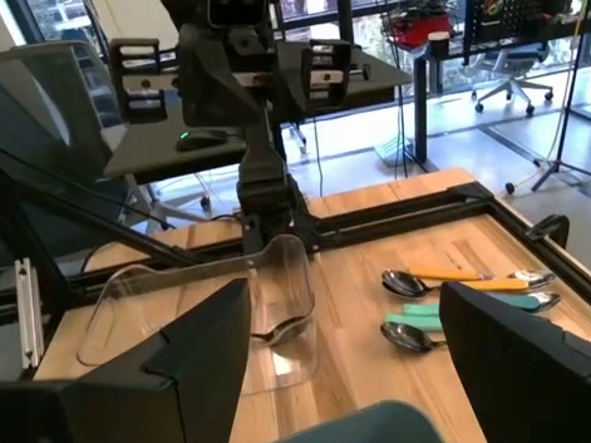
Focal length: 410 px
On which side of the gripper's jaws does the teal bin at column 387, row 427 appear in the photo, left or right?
right

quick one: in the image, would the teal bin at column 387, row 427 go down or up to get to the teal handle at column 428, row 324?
up

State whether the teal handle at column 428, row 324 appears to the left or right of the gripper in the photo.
right

